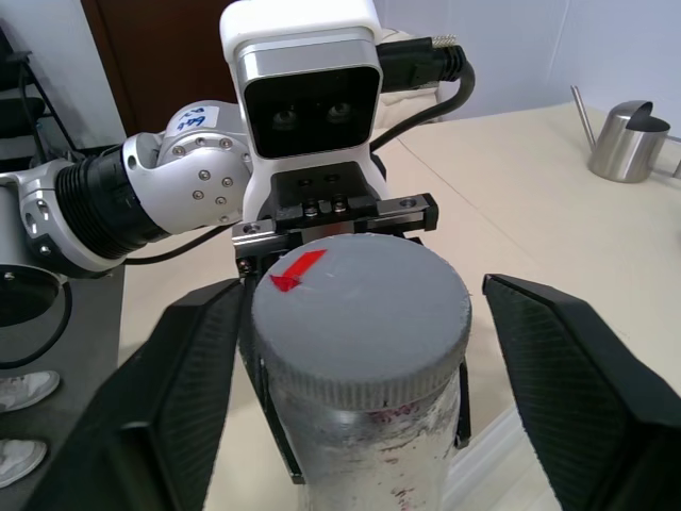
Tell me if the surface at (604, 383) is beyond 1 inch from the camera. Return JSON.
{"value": true}
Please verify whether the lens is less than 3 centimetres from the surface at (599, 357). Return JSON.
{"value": false}
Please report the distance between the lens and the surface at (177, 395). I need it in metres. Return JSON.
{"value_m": 0.064}
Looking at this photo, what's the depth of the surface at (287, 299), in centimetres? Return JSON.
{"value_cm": 8.8}
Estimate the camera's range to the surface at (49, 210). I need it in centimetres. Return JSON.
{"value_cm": 20.7}
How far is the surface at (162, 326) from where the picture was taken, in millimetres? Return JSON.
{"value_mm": 77}
